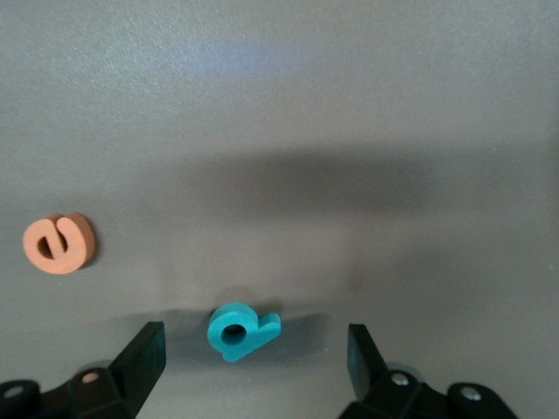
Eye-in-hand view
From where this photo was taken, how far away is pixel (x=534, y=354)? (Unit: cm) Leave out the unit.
17.4
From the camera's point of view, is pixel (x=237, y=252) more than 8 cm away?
yes
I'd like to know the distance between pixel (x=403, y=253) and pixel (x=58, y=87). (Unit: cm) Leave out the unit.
16.2
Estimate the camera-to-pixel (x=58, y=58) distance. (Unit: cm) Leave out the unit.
12.9
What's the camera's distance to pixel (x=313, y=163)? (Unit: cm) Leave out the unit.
14.5
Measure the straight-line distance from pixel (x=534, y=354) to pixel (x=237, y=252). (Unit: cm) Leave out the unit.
16.3
